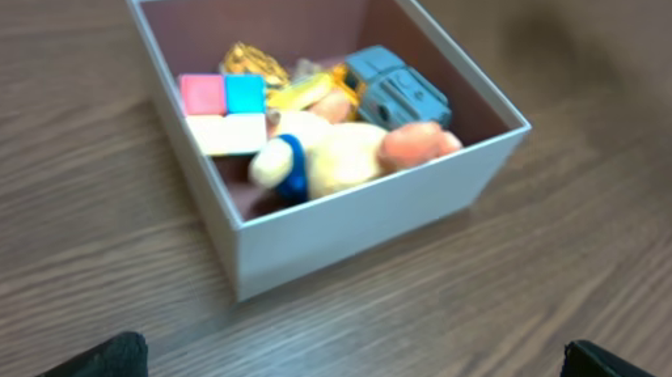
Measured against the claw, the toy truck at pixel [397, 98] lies right.
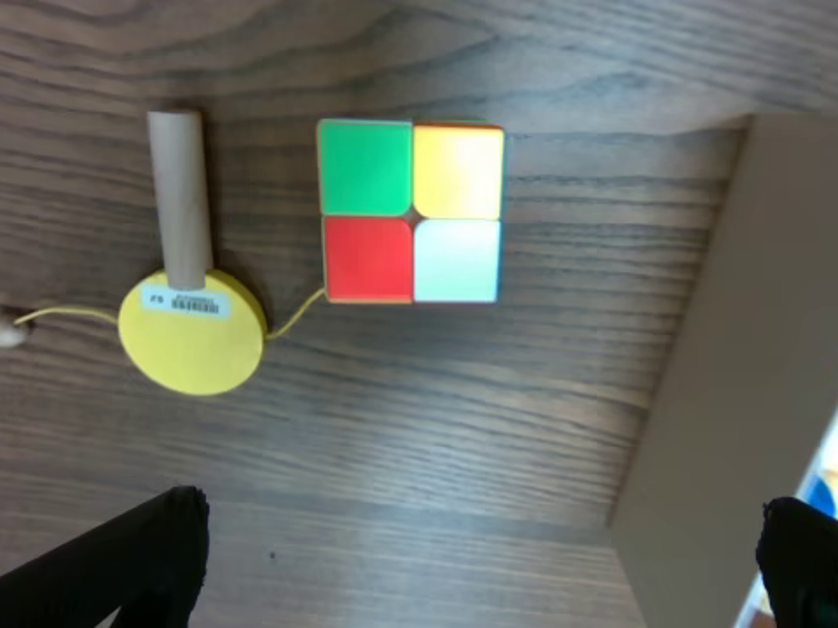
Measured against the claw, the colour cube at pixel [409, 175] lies left.
